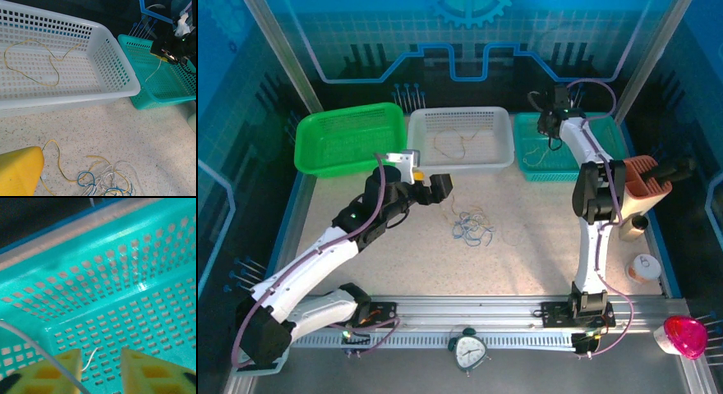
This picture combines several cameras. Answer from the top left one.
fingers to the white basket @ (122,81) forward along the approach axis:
33.1 centimetres
